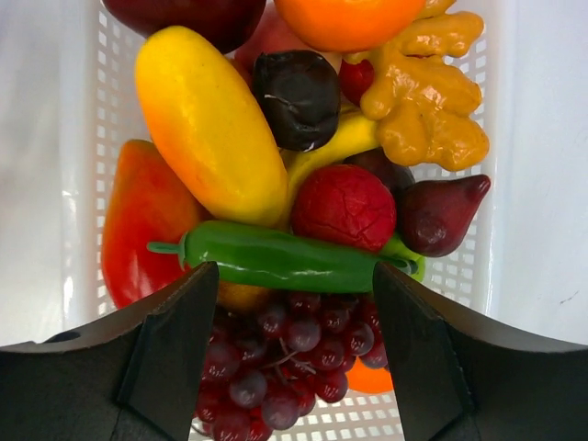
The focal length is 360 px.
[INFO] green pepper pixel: [266, 257]
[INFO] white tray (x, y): [459, 276]
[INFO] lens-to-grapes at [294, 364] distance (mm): 207
